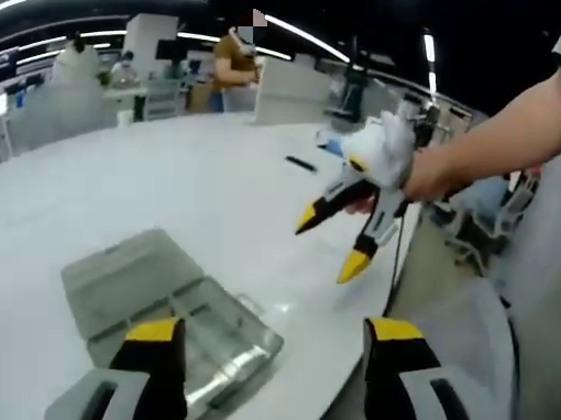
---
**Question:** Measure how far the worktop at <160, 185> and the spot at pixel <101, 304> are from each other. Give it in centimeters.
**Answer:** About 33.6 centimetres

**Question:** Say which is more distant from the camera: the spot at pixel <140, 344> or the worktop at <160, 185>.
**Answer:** The worktop at <160, 185>

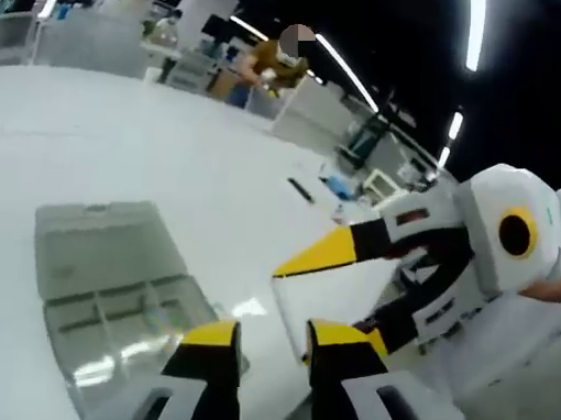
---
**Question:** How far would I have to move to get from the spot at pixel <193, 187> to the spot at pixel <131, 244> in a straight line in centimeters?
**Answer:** About 22.0 centimetres

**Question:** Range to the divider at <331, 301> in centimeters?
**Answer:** About 40.7 centimetres

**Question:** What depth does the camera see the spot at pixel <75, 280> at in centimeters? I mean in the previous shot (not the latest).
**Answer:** About 19.2 centimetres

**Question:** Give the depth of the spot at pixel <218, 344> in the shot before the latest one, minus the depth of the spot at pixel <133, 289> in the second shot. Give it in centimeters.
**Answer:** 4.4 centimetres

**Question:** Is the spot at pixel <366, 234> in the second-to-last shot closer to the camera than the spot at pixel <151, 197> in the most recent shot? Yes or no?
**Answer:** Yes

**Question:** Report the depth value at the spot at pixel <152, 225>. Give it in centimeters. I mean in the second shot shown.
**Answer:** About 25.6 centimetres

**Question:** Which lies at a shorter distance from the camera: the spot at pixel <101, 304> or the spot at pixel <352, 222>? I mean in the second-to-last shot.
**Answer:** The spot at pixel <101, 304>

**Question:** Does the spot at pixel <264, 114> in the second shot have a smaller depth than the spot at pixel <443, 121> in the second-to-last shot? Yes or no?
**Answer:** Yes

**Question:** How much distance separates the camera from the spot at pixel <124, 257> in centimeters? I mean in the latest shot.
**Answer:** About 20.4 centimetres

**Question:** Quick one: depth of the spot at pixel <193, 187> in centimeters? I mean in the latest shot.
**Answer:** About 42.7 centimetres

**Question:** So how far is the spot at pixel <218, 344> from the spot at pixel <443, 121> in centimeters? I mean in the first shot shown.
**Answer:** About 531.0 centimetres

